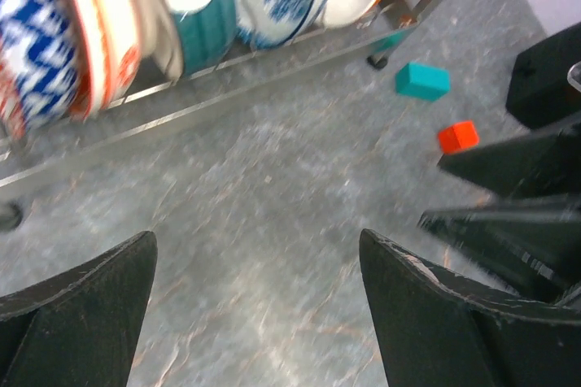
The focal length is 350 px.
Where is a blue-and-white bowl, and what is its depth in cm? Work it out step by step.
Position in the image: (38, 42)
Endpoints: (4, 65), (76, 41)
Size in pixels = √((76 - 4)² + (65 - 41)²) = 76 px
Actual size ≈ 3.8 cm
Depth = focal length · actual size / size in pixels = 350 · 3.8 / 76 = 17.5 cm
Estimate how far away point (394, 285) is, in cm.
11.0
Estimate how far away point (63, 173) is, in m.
0.27
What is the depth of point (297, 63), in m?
0.36
